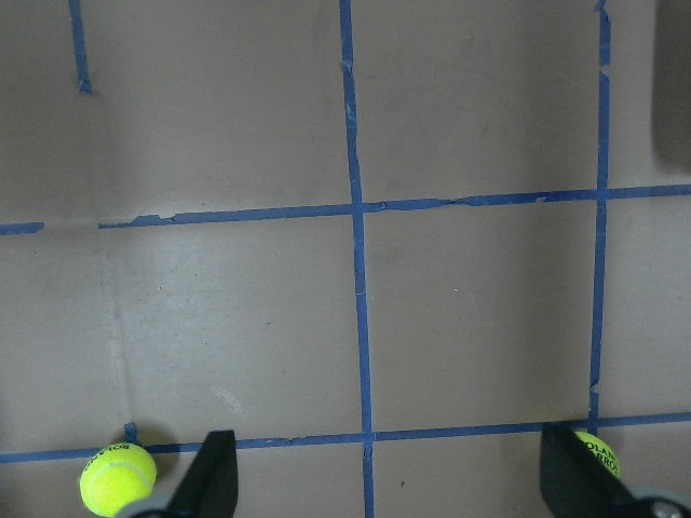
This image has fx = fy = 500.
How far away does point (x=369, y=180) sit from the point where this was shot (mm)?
476 mm
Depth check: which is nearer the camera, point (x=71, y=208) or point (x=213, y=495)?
Point (x=213, y=495)
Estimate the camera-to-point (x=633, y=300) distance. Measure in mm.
502 mm
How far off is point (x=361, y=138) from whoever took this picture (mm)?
470 mm
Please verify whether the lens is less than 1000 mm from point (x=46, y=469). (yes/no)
Yes
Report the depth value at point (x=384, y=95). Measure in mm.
463 mm
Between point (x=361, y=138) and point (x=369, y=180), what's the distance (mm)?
40 mm
